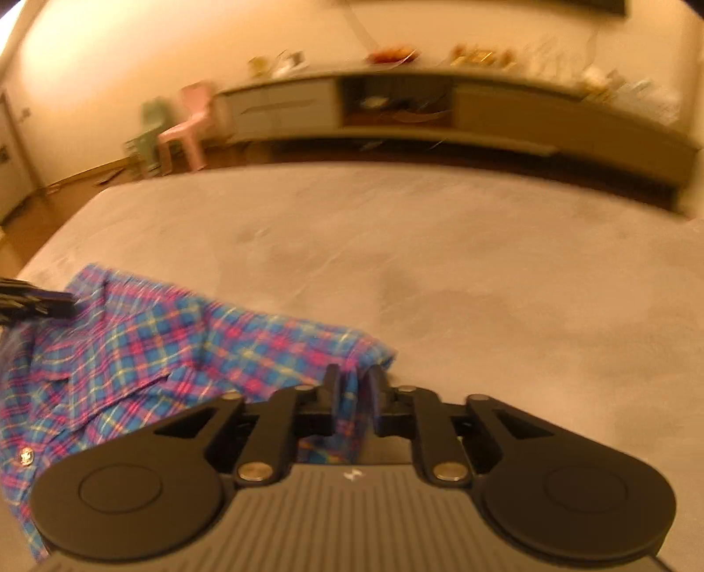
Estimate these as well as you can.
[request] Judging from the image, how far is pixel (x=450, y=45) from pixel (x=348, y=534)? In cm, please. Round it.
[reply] 173
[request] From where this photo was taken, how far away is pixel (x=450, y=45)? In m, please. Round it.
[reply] 1.16
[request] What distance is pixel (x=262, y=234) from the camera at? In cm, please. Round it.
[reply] 31
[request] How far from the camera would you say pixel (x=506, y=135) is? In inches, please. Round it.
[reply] 43
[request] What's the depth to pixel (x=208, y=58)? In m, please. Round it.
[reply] 1.51
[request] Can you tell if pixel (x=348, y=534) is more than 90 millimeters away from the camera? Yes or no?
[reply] No.
